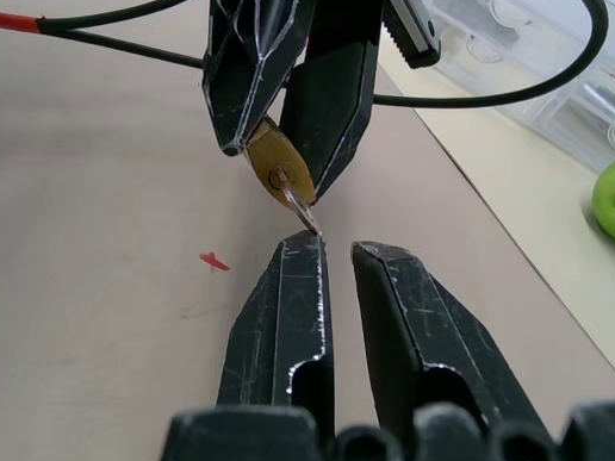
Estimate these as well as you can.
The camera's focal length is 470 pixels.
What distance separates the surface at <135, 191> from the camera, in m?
0.249 meters.
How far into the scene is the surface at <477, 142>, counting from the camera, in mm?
Roughly 408 millimeters from the viewpoint.
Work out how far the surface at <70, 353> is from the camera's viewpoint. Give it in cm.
About 19.1 centimeters from the camera.
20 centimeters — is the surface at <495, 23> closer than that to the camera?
no
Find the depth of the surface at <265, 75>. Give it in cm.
Approximately 9.8 centimeters.
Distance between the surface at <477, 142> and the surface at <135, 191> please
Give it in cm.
Approximately 29.3 centimeters.
